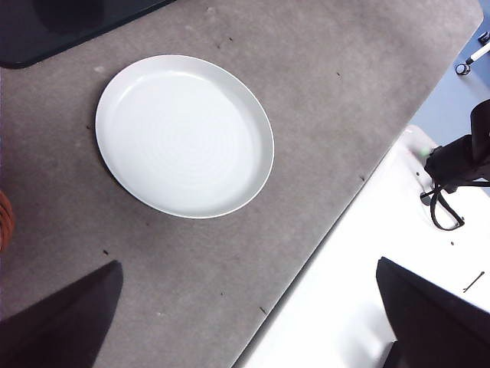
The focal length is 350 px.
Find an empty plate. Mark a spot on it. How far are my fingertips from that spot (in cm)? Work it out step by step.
Where the fingertips would meet: at (253, 268), depth ≈ 12.3 cm
Empty plate: at (184, 134), depth ≈ 37.6 cm
Forward = object depth - fingertip depth = 37.6 - 12.3 = 25.3 cm
Right of the fingertips ≈ -7.3 cm
Down from the fingertips ≈ -8.4 cm
Total distance = √(forward² + right² + down²) = √(25.3² + (-7.3)² + (-8.4)²) = 27.6 cm
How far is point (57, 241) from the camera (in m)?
0.30
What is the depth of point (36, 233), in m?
0.29
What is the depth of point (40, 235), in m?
0.29
